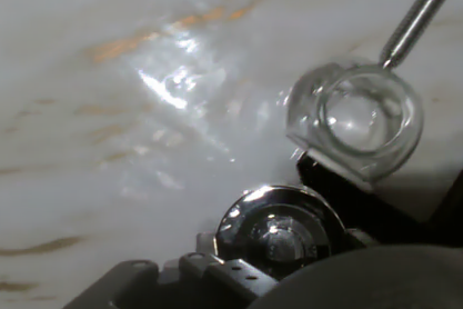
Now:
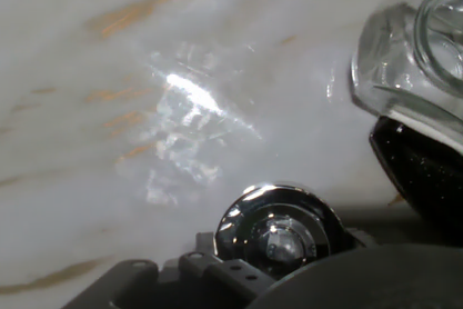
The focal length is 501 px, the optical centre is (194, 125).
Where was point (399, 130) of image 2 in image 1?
[314, 164]
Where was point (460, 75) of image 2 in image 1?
[369, 126]
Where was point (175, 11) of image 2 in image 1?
[155, 47]
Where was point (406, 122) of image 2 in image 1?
[320, 160]
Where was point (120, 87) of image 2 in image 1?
[106, 104]
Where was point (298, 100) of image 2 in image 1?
[245, 129]
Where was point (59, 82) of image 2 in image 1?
[57, 95]
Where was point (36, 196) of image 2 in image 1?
[33, 184]
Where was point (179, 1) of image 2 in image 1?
[159, 39]
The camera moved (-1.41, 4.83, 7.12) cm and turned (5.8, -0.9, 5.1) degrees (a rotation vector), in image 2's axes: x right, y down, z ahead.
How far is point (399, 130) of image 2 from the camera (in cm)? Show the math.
Same point in image 1: (314, 164)
Lens distortion: small
With the camera's turn undone = (314, 164) rotated by (-5.8, 0.9, -5.1) degrees = (329, 204)
Parallax in y = 204 - 130 = 74 px
Pixels from centre = 204 - 125 = 79 px
Depth = (focal length · move down - pixels from centre · move ahead) / parallax = (501 · 4.83 - 79 · 7.12) / 74 = (2419.83 - 562.48) / 74 = 1857.35 / 74 = 25.1 cm
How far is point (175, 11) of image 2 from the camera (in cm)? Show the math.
Same point in image 1: (155, 47)
Lens distortion: small
With the camera's turn undone = (155, 47) rotated by (-5.8, 0.9, -5.1) degrees = (159, 102)
Parallax in y = 102 - 11 = 91 px
Pixels from centre = 102 - 125 = -23 px
Depth = (focal length · move down - pixels from centre · move ahead) / parallax = (501 · 4.83 - (-23) · 7.12) / 91 = (2419.83 - (-163.76)) / 91 = 2583.59 / 91 = 28.4 cm
